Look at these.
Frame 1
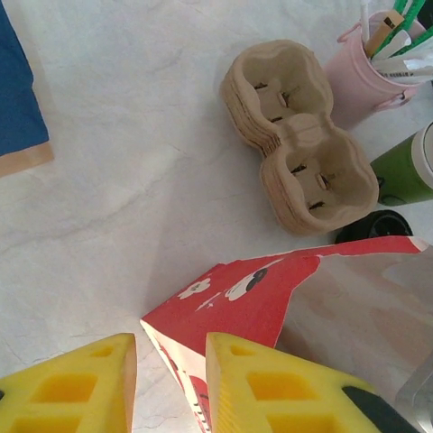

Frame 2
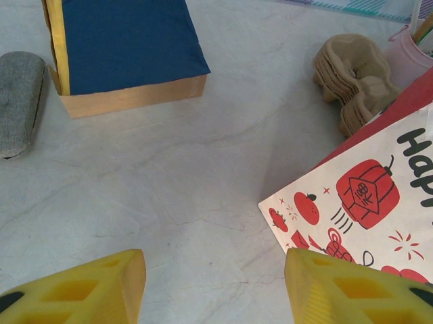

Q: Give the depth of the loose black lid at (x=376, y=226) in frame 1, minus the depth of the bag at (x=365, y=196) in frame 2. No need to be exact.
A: 21cm.
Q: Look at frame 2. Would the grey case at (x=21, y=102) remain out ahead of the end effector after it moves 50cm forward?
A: No.
